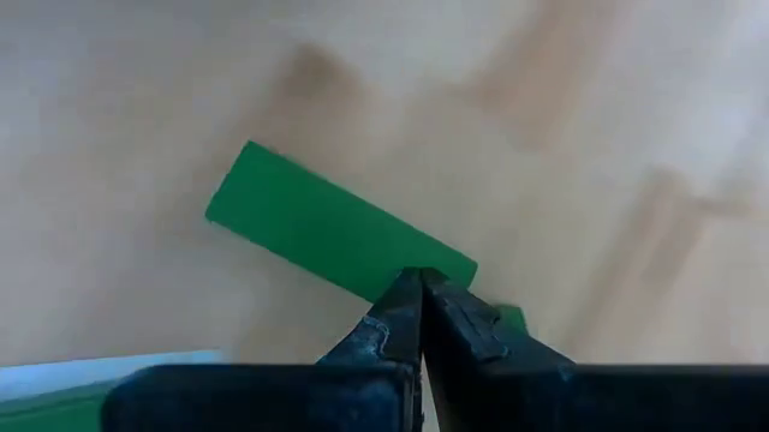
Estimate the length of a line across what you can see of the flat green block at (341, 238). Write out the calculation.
Real span ≈ 2.7 cm
Opposite edges: (322, 277), (362, 199)
Span in the image = √((362 - 322)² + (277 - 199)²) = 88 px
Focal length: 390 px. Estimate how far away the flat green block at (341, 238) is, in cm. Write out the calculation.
Depth = focal length × real span / span in the image = 390 × 2.7 / 88 = 12.0 cm
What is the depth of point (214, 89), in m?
0.113
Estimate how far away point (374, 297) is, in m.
0.119
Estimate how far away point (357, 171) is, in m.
0.122
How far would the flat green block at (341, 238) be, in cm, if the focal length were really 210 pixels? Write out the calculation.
Depth = focal length × real span / span in the image = 210 × 2.7 / 88 = 6.4 cm
